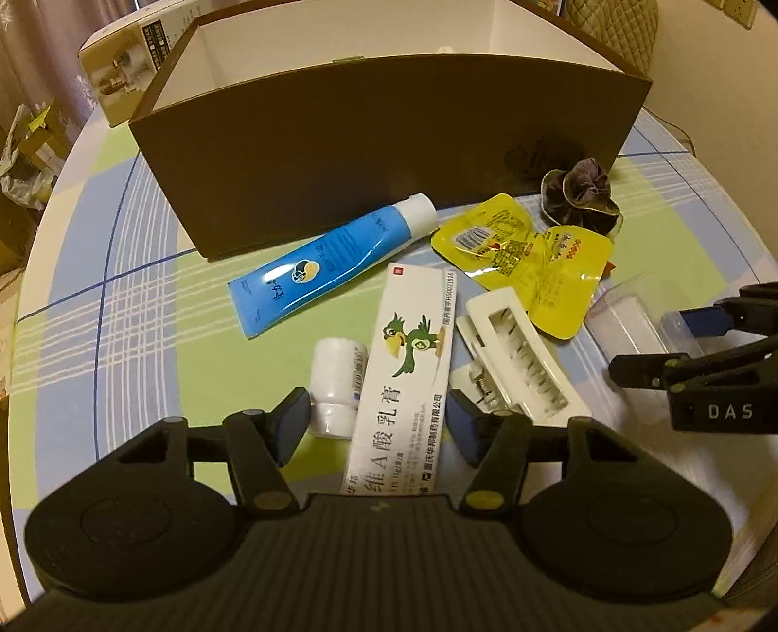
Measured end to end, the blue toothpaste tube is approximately 140 millimetres.
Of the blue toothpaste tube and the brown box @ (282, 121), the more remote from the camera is the blue toothpaste tube.
